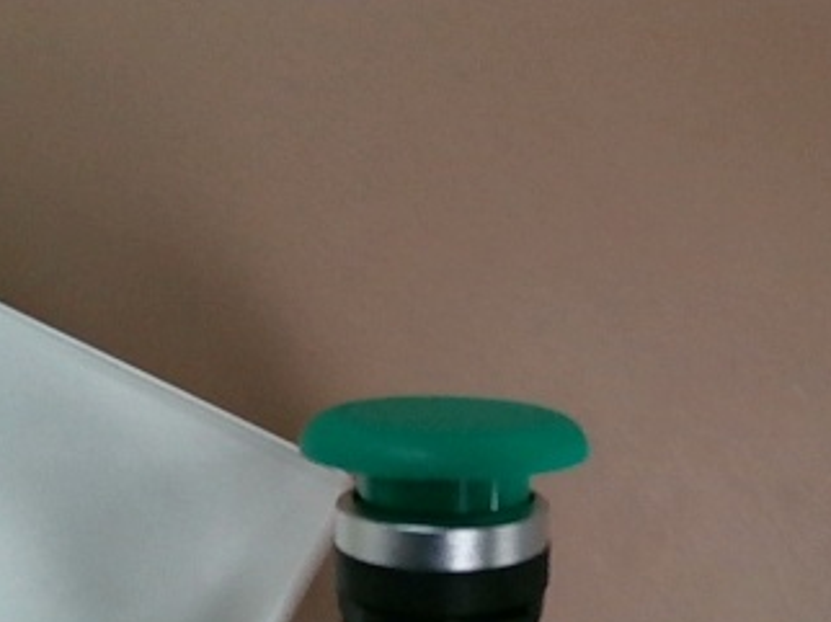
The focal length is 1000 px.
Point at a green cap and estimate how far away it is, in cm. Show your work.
Location: (427, 458)
Endpoints: (310, 459), (584, 459)
Span in the image = 584 − 310 = 274 px
Physical span ≈ 3.7 cm
Depth = focal length × physical span / span in the image = 1000 × 3.7 / 274 = 13.5 cm
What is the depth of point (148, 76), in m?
0.381
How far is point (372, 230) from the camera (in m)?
0.389
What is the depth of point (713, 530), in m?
0.390
